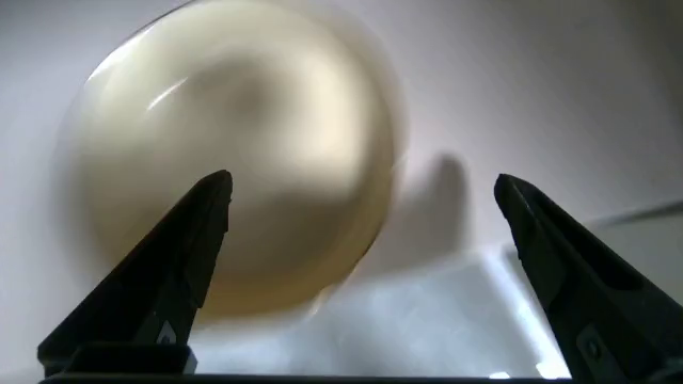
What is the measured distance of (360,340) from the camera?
0.536m

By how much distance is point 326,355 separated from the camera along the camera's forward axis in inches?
21.29

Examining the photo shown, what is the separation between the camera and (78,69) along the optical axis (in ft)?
0.615

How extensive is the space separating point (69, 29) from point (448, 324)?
53.6 centimetres

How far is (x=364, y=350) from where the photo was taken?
0.533 metres

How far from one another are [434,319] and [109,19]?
51.6 cm

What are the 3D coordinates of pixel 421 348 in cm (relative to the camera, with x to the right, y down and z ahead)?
(12.2, 23.9, 52.0)

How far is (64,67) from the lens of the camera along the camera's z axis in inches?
7.42

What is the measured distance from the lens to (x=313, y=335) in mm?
549

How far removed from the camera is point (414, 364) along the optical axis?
518 millimetres

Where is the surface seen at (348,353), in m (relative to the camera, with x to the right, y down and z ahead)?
(0.014, 0.254, 0.536)

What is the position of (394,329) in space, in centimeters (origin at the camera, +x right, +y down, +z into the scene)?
(8.4, 21.4, 53.0)

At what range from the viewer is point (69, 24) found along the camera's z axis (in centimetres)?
19.2

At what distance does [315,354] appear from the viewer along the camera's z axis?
543mm
